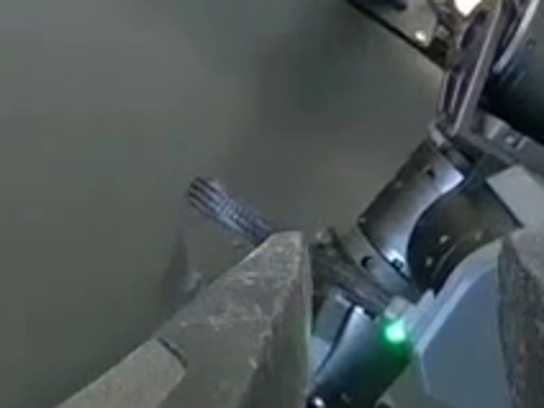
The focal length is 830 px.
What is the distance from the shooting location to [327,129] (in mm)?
595

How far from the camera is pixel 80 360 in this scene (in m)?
0.419

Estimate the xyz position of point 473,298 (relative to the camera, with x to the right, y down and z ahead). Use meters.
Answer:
(0.063, 0.029, 0.259)

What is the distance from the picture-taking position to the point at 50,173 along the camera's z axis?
1.529ft

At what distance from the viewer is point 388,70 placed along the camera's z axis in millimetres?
675

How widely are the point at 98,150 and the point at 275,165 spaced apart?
12.0 centimetres

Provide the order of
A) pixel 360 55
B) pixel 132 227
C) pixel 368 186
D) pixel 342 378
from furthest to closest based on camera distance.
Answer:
pixel 360 55 → pixel 368 186 → pixel 132 227 → pixel 342 378

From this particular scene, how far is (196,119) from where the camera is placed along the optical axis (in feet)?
1.775

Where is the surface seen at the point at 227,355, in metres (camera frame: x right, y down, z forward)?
(-0.004, 0.013, 0.072)

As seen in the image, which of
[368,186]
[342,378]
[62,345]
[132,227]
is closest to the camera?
[342,378]

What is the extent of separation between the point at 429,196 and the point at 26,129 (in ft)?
0.852

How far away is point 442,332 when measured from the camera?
0.867 feet

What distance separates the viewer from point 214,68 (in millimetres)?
575

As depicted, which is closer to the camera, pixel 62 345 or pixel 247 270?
pixel 247 270

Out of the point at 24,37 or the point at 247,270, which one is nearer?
the point at 247,270

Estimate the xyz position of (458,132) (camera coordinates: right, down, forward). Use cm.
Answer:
(6.9, -2.7, 30.1)

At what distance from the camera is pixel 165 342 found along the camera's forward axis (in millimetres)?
75

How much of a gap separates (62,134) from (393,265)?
237mm

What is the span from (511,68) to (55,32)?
12.54 inches

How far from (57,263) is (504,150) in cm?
24.5

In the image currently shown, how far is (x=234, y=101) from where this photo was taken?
0.566 metres

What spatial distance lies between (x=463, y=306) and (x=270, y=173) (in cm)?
29.8

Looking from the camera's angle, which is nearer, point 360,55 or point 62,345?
point 62,345
